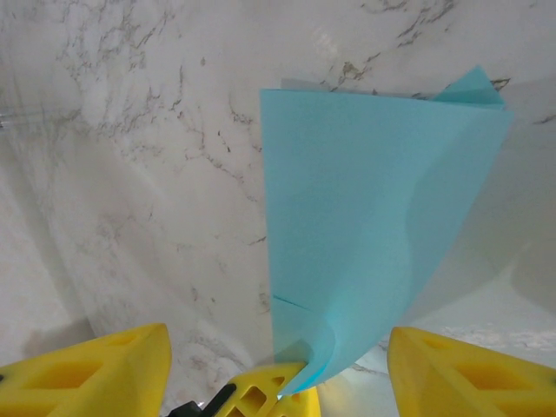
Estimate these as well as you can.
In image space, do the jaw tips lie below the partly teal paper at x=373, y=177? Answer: yes
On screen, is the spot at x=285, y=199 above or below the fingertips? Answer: above
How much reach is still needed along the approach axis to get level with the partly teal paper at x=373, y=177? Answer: 1.8 inches
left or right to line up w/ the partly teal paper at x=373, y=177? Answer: right
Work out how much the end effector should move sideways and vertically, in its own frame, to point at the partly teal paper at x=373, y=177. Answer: right: 1.3 inches and up: 1.3 inches
